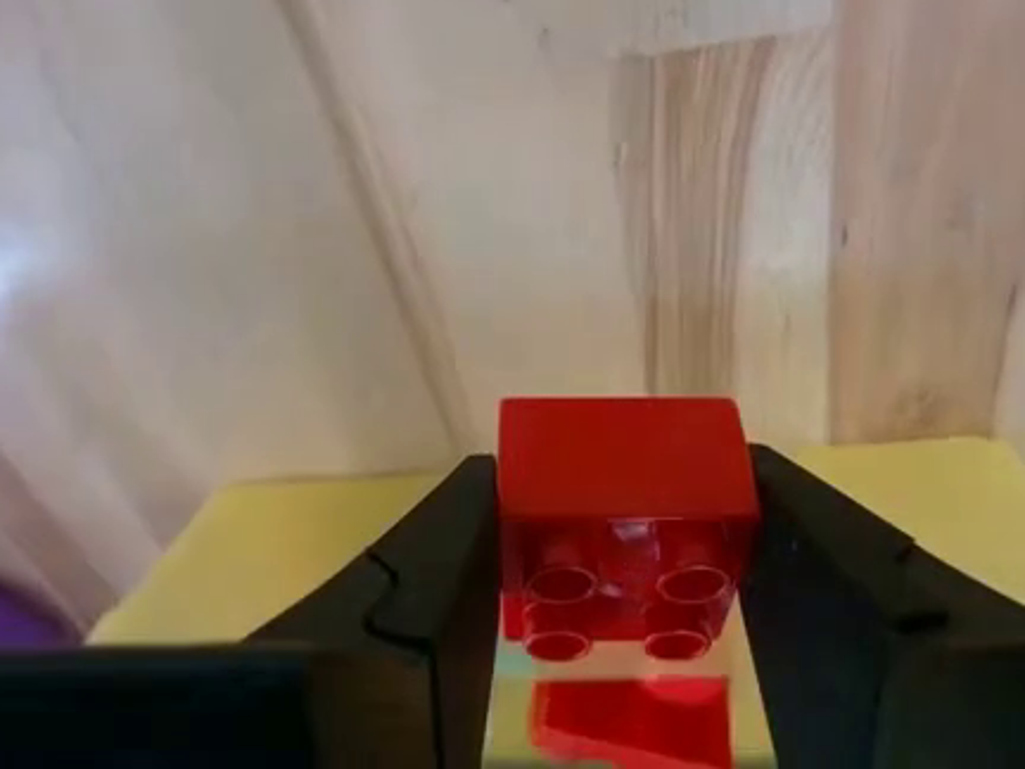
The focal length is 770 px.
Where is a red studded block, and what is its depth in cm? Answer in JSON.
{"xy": [629, 497], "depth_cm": 8.8}
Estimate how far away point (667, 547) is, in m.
0.090
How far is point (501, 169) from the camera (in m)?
0.164
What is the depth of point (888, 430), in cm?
19.7
